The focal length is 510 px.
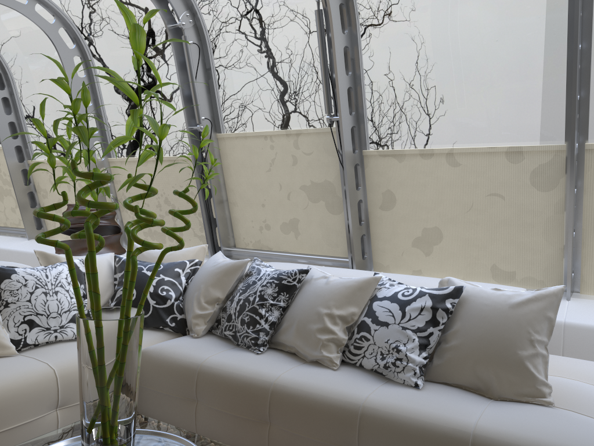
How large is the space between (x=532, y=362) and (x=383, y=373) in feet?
2.19

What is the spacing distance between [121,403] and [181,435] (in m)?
0.45

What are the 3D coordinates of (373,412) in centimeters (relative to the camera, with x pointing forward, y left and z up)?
(215, -32, -79)

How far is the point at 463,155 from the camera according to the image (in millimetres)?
3679

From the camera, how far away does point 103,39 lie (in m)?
5.20

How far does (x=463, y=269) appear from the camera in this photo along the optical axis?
13.0ft

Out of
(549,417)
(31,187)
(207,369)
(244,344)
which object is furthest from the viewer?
(31,187)

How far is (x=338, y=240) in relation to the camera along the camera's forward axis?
4.45 metres

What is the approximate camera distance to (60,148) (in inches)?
244

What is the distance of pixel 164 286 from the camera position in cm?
326

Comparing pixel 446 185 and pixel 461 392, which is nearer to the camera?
pixel 461 392

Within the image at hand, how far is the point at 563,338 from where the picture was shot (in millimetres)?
3162

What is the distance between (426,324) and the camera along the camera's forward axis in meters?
2.45

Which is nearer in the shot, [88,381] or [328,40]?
[88,381]

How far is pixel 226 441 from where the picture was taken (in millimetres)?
2554

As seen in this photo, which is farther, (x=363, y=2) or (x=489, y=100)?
(x=363, y=2)

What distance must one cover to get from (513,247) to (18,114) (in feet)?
19.3

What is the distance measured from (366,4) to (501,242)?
199 centimetres

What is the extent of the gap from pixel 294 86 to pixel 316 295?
2155 millimetres

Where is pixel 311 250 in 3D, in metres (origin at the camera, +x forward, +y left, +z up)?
(4.64, -0.13, -0.25)

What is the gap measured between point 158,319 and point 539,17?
304 centimetres

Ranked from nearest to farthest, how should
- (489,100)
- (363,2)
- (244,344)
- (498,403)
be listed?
(498,403)
(244,344)
(489,100)
(363,2)

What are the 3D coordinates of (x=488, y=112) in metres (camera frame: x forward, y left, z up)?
(3.57, -1.33, 0.76)
